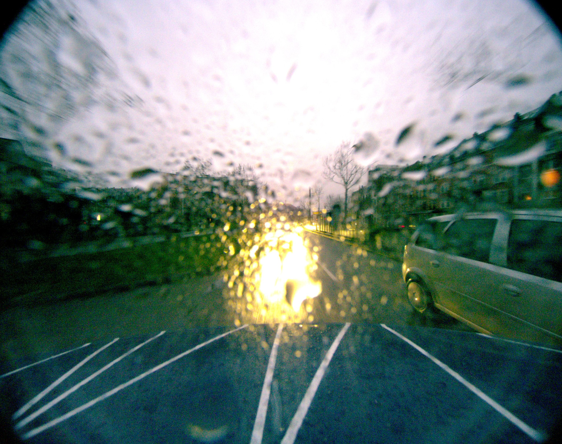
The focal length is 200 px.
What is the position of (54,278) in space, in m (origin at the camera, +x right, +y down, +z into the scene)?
(-5.52, 1.32, 4.78)

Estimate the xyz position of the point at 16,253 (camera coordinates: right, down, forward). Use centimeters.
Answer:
(-1125, 122, 836)

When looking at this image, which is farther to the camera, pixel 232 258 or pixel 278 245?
pixel 278 245

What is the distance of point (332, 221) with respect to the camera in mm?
21673

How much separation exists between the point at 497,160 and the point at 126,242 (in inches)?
2156

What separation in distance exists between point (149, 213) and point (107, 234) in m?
13.0

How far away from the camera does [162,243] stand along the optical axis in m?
12.4

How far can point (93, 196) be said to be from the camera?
58.2 ft

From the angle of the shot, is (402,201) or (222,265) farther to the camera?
(402,201)

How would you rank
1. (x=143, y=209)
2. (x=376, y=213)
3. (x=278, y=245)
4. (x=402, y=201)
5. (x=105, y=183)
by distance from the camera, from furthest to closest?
1. (x=376, y=213)
2. (x=402, y=201)
3. (x=143, y=209)
4. (x=105, y=183)
5. (x=278, y=245)

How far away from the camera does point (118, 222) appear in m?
23.0

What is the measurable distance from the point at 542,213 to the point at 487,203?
330 inches

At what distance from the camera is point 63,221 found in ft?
50.3

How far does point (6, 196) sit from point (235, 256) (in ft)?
56.0

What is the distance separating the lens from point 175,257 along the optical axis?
821 cm

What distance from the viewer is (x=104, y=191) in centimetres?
2056

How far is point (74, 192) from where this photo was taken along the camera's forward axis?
54.9 ft

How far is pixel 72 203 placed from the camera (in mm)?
17456

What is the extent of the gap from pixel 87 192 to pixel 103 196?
1320 mm

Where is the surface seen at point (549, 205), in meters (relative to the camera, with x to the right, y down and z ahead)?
(36.59, -2.60, 27.03)

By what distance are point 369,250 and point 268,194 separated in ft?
66.9

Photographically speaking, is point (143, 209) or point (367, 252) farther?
point (143, 209)

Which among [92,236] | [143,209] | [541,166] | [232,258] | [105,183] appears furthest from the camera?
[541,166]
